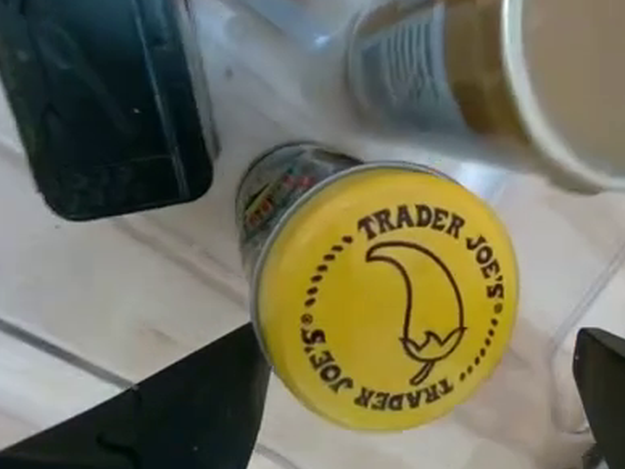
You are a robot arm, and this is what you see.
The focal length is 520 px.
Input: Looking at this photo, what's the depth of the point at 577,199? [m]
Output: Somewhere near 0.217 m.
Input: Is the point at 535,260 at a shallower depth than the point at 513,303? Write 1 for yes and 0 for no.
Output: 0
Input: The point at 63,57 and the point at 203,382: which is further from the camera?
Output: The point at 63,57 is farther.
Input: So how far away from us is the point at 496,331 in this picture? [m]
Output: The point at 496,331 sits about 0.097 m away.
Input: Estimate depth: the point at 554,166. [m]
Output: 0.088 m or so.
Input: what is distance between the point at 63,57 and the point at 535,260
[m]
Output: It's about 0.192 m.
